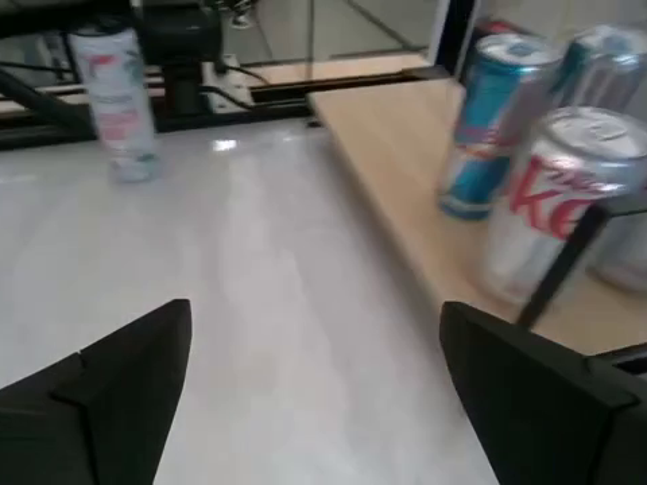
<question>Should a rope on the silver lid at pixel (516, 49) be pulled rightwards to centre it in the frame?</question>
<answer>no</answer>
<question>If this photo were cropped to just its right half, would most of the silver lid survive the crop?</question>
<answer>yes</answer>
